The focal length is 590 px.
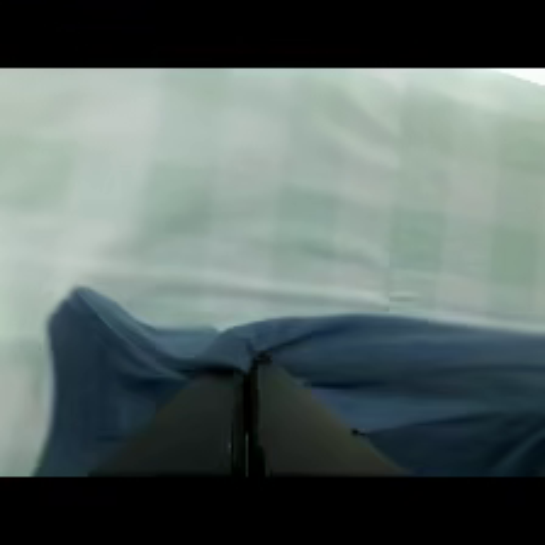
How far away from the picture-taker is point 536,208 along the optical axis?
0.41m

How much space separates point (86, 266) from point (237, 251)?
3.33 inches

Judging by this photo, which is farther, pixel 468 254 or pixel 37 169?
pixel 468 254

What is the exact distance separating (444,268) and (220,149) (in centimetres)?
16.6

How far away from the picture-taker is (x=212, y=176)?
0.34 metres

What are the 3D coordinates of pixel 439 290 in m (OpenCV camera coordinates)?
(0.121, 0.006, 0.382)

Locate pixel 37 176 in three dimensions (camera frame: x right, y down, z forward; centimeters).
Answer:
(-11.3, -5.5, 30.5)

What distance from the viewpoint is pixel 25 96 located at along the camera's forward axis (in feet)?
1.00

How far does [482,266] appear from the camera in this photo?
394mm

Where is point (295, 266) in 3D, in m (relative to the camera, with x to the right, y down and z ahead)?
(0.025, -0.009, 0.350)

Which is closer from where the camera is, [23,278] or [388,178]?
[23,278]

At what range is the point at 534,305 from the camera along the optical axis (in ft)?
1.33

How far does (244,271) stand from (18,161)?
0.13 m

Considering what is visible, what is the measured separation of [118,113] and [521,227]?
0.920ft

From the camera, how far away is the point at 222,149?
0.34m

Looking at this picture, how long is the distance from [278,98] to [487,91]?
0.515ft

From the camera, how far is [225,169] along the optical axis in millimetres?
339

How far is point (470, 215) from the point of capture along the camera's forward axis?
394 millimetres

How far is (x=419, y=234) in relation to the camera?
1.246 ft

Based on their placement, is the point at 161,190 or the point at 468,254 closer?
the point at 161,190

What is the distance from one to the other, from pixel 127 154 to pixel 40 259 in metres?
0.07
